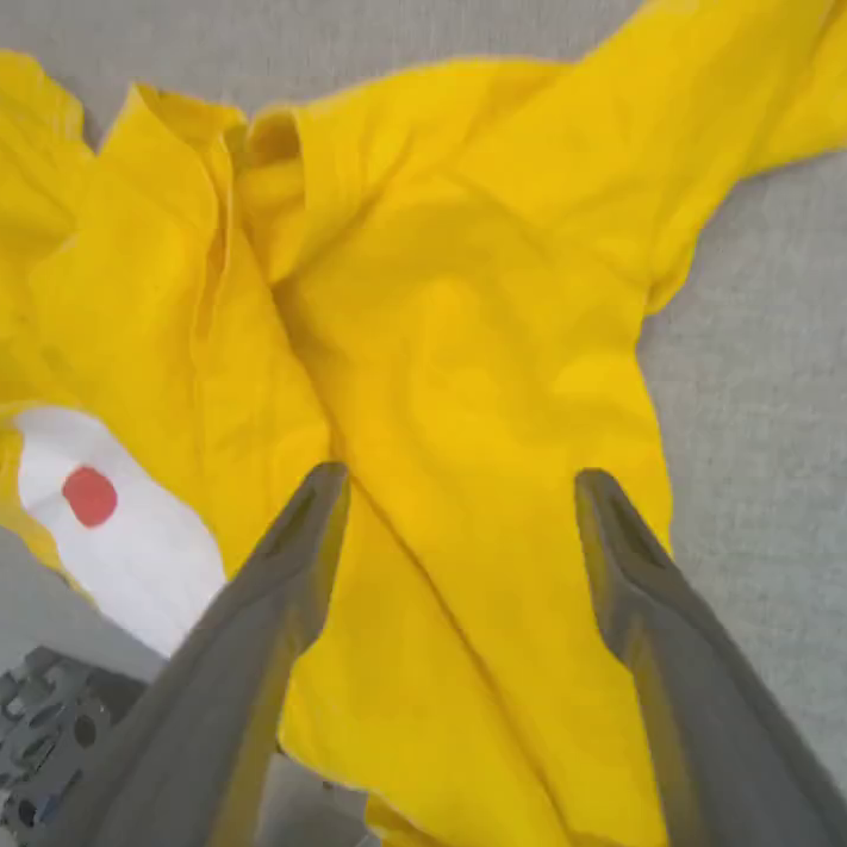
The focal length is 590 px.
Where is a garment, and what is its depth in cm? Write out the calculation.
Pixel: (448, 334)
Opposite edges: (361, 86), (361, 790)
Span in the image = 790 - 86 = 704 px
Actual span ≈ 17.1 cm
Distance from the camera = focal length × actual span / span in the image = 590 × 17.1 / 704 = 14.3 cm
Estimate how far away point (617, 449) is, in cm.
14.0
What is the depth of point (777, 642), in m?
0.13
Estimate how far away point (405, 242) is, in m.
0.14
